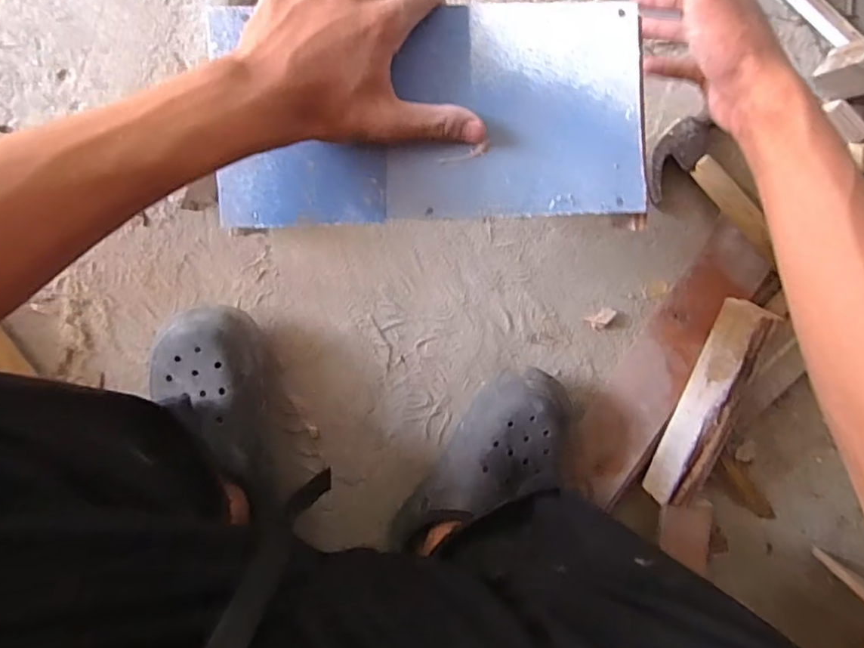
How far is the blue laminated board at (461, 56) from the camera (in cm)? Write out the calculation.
Endpoints: (218, 173), (645, 155)
Real size ≈ 27.3 cm
Size in pixels = sqrt((645 - 218)^2 + (173 - 155)^2) = 427 px
Focal length ≈ 540 px
Depth = focal length * real size / size in pixels = 540 * 27.3 / 427 = 34.5 cm
